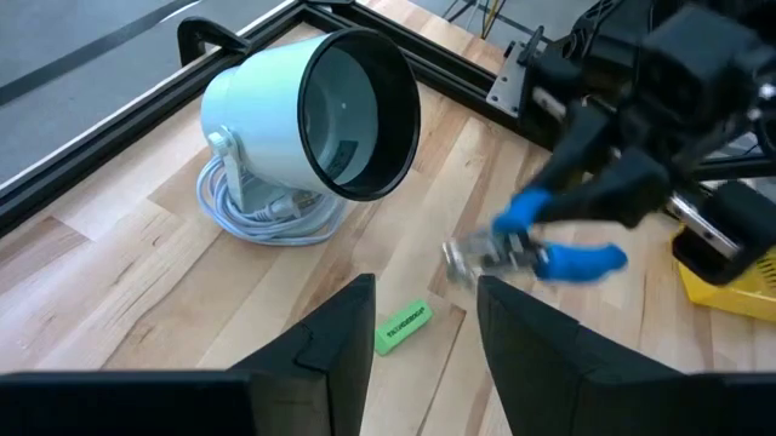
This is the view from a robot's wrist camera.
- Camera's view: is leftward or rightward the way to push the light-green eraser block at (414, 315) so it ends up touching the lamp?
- leftward
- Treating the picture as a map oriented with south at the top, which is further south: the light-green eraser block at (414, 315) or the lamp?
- the lamp
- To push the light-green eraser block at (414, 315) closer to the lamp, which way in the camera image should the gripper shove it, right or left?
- left
